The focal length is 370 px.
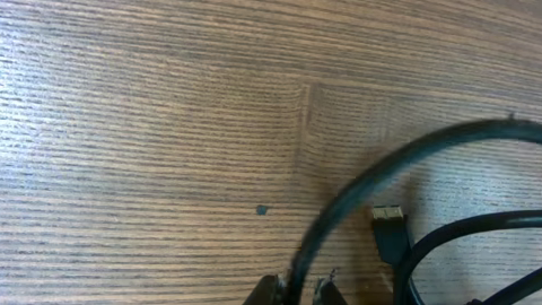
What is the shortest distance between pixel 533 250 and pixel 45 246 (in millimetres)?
219

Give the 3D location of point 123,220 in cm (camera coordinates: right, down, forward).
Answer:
(-5.3, 2.5, 13.6)

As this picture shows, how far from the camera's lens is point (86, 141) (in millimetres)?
133

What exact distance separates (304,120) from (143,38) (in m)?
0.066

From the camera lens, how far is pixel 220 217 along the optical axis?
144 millimetres

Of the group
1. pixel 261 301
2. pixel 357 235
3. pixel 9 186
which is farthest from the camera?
pixel 357 235

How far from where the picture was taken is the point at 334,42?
15.1 centimetres

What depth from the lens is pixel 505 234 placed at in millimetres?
172

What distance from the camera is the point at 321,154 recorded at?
15.1cm

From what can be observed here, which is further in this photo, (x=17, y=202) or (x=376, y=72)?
(x=376, y=72)

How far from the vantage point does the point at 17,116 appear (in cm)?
12.9

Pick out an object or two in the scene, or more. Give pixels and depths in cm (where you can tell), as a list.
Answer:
- cable (482, 134)
- small USB plug (388, 229): 15.2 cm

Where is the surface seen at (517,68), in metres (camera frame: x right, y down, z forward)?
(0.121, -0.041, 0.170)

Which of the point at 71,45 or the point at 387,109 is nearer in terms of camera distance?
the point at 71,45

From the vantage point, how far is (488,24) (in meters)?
0.166

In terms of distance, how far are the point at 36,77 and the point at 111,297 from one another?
0.081 m

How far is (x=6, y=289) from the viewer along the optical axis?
0.130m

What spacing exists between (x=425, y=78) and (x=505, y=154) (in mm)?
58
